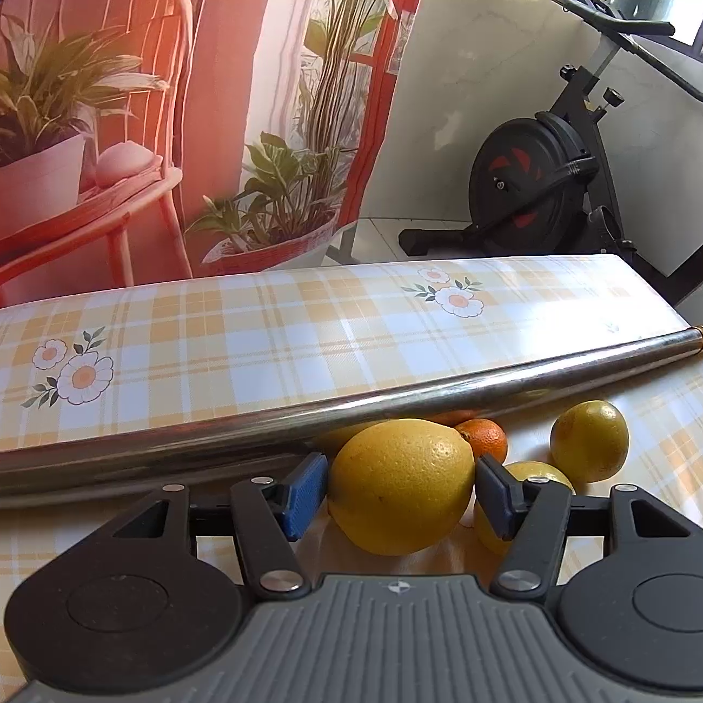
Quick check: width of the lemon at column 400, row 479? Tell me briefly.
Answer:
Looks like 5.0 cm.
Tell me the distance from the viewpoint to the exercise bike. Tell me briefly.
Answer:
The camera is 96.6 cm from the exercise bike.
